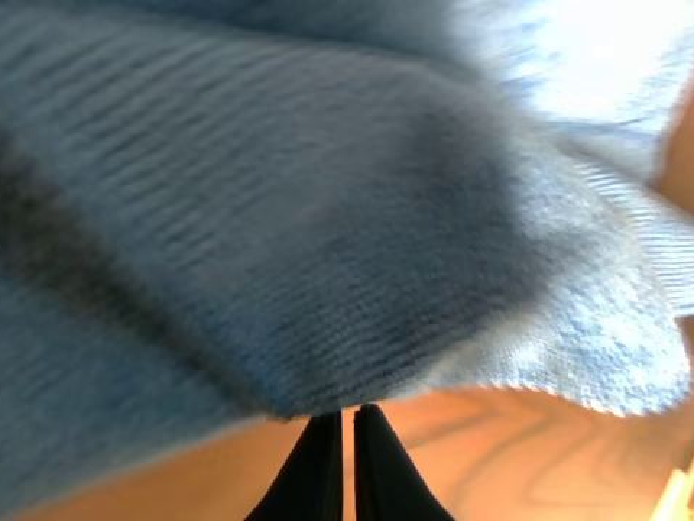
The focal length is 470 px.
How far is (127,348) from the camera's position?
8.3cm

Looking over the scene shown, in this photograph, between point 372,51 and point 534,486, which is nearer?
point 372,51

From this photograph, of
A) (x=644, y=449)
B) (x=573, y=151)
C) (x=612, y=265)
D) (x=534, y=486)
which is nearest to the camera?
(x=612, y=265)

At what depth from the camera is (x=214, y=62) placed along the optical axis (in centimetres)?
7.8

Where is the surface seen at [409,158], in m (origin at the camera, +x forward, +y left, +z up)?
(0.111, -0.015, 0.024)

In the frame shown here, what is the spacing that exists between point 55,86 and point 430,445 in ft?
0.539

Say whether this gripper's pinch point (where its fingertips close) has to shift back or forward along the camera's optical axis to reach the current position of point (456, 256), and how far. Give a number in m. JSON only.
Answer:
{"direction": "forward", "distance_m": 0.021}

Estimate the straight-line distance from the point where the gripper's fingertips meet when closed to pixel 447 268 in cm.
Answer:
4.6

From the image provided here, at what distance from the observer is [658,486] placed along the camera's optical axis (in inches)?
30.20

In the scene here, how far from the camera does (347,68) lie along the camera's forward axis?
9.6cm

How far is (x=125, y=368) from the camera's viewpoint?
0.083 metres

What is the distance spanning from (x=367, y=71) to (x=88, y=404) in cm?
8.4

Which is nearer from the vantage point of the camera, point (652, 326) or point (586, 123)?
point (652, 326)

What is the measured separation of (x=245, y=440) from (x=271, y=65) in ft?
0.275

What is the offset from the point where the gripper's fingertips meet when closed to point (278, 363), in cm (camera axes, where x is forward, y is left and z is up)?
(0.7, 1.3, 1.1)

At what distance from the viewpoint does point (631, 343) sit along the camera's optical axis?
0.467 feet

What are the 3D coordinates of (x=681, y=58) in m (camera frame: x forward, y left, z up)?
(0.183, -0.130, 0.079)

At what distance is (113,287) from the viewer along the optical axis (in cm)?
7.8

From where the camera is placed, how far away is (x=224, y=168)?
0.280 feet

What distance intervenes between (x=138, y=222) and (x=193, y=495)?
67 millimetres

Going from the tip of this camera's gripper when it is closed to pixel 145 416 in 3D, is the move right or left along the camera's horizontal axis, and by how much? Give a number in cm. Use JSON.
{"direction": "left", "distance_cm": 3.6}

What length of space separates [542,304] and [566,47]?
79 millimetres

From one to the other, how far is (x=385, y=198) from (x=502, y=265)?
0.036 metres

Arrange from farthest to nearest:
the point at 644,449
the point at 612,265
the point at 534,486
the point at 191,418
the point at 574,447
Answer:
the point at 644,449 > the point at 574,447 > the point at 534,486 > the point at 612,265 > the point at 191,418

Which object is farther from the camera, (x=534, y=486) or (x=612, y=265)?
(x=534, y=486)

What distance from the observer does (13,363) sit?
0.072 metres

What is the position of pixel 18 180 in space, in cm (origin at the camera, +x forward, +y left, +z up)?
(6.5, 4.7, 1.1)
